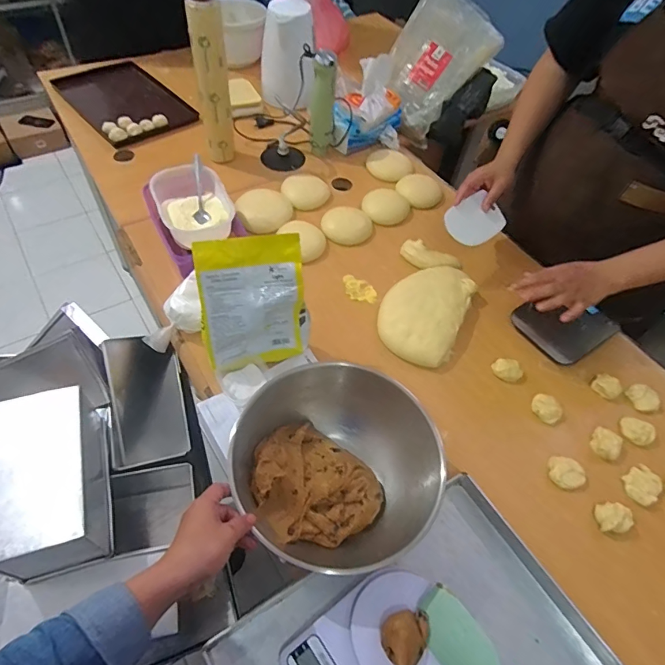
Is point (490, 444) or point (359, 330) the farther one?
point (359, 330)

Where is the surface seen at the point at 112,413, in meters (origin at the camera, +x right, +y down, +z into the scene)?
(-0.410, 0.151, 0.780)

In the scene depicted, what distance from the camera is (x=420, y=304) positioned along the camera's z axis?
0.783 m

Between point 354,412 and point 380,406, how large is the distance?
40 mm

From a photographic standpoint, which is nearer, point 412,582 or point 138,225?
point 412,582

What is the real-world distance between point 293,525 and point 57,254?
1.808 m

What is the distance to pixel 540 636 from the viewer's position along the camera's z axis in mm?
524

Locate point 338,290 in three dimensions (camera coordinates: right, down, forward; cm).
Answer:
(1.0, -7.8, 84.0)

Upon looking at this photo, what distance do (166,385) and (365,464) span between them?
18.40 inches

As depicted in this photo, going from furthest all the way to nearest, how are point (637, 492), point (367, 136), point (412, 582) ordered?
point (367, 136) > point (637, 492) > point (412, 582)

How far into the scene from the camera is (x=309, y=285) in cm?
82.8

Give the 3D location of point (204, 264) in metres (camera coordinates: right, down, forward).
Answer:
(-0.184, -0.096, 0.616)

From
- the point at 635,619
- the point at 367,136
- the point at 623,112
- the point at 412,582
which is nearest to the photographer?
the point at 412,582

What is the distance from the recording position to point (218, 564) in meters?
0.407

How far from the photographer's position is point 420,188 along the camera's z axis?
103.4 centimetres

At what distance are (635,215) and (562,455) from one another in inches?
16.05

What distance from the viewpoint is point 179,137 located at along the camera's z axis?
1.078 meters

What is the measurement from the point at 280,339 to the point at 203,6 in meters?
0.634

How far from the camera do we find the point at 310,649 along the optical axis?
48.4 cm

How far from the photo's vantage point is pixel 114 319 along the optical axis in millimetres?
1678

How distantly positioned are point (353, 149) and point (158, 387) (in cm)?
73.4

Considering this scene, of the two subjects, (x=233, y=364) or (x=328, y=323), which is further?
(x=328, y=323)

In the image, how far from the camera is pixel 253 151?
3.564 ft
